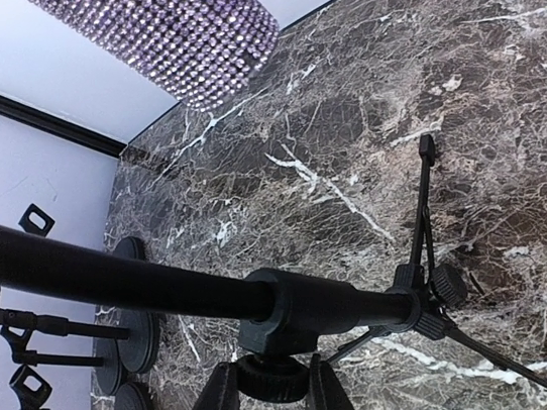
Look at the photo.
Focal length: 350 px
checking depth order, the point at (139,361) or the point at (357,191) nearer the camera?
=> Closer: the point at (357,191)
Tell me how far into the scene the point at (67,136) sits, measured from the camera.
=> Estimated at 65.5 centimeters.
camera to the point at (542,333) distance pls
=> 14.5 centimeters, roughly.
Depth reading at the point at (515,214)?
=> Maybe 17.5 centimeters.
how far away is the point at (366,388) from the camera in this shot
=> The camera is 21.1 centimeters from the point at (366,388).
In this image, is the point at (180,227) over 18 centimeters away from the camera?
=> yes
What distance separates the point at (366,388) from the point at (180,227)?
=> Around 30.4 centimeters, point to point.
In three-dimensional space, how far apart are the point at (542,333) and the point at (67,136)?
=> About 81.9 centimeters apart.
